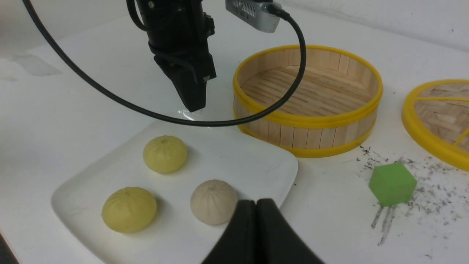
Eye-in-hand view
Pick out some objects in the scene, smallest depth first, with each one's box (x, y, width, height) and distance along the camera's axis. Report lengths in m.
- beige round potato: [101, 187, 56, 46], 0.347 m
- beige round potato: [190, 180, 48, 45], 0.349 m
- green block: [369, 163, 48, 44], 0.367 m
- beige round potato: [143, 135, 45, 39], 0.413 m
- white tray: [51, 122, 247, 142], 0.430 m
- round bamboo steamer basket: [402, 80, 67, 91], 0.478 m
- round bamboo steamer basket: [233, 45, 150, 113], 0.488 m

